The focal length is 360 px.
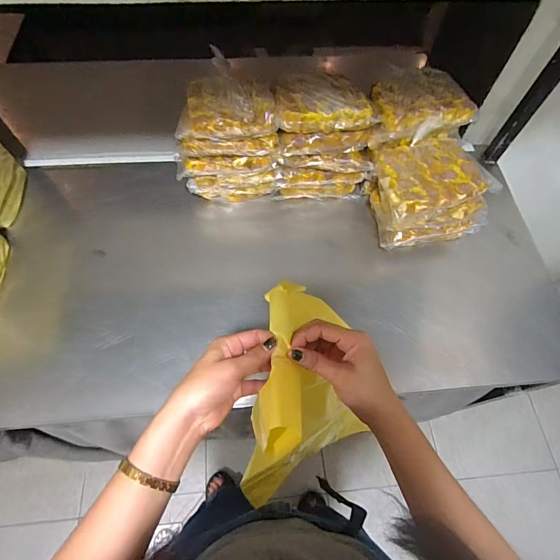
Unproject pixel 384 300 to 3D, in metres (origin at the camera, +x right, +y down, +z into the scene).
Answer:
(0.181, 0.035, 0.619)

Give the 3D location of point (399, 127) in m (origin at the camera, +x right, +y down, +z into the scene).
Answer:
(0.188, -0.240, 0.563)

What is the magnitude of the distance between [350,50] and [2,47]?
94.6 cm

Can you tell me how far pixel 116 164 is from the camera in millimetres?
690

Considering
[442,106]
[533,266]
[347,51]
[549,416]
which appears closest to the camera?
[442,106]

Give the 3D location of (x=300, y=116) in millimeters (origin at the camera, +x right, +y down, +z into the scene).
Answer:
(31, -248, 542)

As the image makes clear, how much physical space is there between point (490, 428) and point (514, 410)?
4.49 inches

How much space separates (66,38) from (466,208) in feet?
3.935

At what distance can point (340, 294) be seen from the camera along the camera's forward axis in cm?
65.8

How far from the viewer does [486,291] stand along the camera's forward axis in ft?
2.035

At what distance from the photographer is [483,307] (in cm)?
61.1

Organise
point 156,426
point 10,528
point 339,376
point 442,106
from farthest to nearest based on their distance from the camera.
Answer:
point 10,528
point 442,106
point 339,376
point 156,426

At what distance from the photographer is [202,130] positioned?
544 millimetres

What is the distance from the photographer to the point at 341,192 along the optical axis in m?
0.673

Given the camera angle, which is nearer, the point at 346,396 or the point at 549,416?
the point at 346,396

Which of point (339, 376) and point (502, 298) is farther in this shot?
point (502, 298)

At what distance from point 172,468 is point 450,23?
0.801 meters

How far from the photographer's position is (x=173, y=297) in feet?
1.946

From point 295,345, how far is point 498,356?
408 millimetres

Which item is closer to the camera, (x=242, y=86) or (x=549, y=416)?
(x=242, y=86)

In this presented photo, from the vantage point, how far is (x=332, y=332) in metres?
0.355

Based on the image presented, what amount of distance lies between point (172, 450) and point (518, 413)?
4.543 feet

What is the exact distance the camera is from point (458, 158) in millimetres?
563
